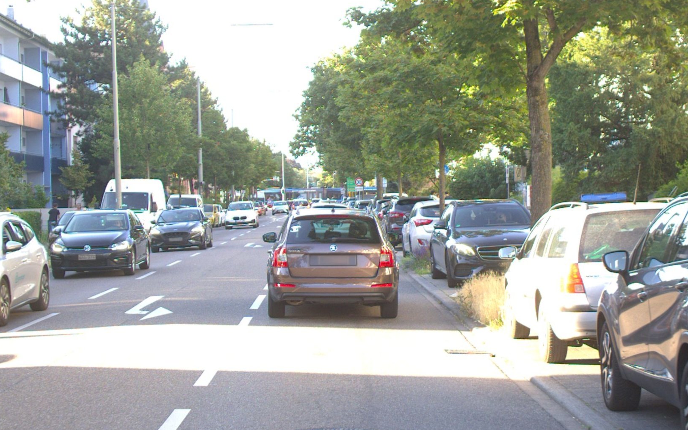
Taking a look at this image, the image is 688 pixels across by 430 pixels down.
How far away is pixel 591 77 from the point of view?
42102 millimetres

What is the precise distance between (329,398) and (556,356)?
272cm

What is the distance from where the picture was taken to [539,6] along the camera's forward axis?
18.1m

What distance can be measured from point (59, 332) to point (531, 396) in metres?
7.86

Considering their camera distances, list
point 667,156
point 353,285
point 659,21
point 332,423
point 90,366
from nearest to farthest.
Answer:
1. point 332,423
2. point 90,366
3. point 353,285
4. point 659,21
5. point 667,156

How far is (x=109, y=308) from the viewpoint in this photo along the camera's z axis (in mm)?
21693

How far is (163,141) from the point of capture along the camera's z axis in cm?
6149

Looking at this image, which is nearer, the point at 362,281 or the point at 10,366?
the point at 10,366

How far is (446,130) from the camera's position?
105 ft

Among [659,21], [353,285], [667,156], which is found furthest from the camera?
[667,156]

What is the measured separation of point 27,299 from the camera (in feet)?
64.2

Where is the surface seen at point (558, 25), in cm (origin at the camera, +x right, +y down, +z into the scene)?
(270, -237, 1827)

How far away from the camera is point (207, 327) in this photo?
18069mm

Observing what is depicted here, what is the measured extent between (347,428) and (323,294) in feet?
26.9

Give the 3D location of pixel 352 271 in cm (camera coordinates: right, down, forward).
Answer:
(10, 69, 1800)

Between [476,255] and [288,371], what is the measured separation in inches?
450

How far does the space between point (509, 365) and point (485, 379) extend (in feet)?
4.32

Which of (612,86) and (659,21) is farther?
(612,86)

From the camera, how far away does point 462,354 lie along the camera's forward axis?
15.2 m

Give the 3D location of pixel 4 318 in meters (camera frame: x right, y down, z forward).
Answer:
(-4.43, 1.34, 18.94)

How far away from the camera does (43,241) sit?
21918 millimetres

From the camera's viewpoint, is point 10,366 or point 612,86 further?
point 612,86

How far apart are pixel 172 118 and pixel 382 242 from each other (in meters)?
44.5
